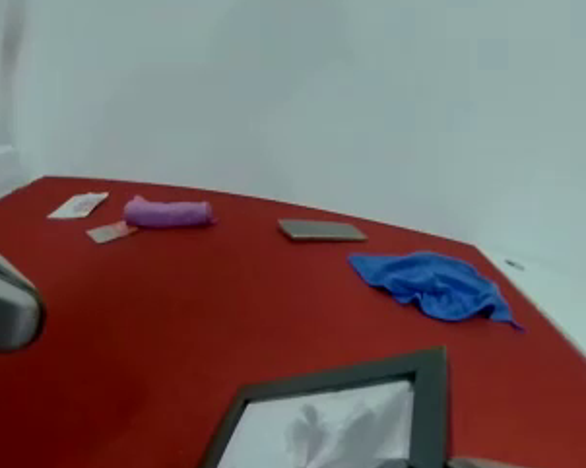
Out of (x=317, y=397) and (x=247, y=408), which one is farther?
(x=247, y=408)

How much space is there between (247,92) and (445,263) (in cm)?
58.0

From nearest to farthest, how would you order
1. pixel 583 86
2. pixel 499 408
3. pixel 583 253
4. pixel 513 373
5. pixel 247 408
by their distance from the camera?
pixel 247 408, pixel 499 408, pixel 513 373, pixel 583 86, pixel 583 253

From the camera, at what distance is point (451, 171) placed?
70.7 cm

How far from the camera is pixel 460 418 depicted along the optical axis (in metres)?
0.203

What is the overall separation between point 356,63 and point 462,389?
698mm

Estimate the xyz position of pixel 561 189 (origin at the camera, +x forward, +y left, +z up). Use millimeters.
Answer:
(663, -778, 196)

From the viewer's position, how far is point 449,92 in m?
0.650

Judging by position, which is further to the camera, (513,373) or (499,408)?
(513,373)

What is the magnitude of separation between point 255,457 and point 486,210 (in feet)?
2.738

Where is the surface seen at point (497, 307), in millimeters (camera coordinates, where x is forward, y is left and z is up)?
(378, -319, -107)

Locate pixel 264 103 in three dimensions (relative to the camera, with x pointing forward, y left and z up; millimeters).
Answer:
(710, 74, 292)

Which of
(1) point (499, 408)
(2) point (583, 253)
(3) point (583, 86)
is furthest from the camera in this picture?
(2) point (583, 253)

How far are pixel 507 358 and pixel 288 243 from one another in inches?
15.86

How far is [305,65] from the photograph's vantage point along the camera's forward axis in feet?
2.213

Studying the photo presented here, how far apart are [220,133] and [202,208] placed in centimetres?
25.8

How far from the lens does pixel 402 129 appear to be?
2.277 feet

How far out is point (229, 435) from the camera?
0.162 meters

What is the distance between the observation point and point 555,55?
56.3 cm

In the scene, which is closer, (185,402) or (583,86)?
(185,402)

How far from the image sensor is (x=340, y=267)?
48.1 cm

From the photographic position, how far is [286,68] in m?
0.681

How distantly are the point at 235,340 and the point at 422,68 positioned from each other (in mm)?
698
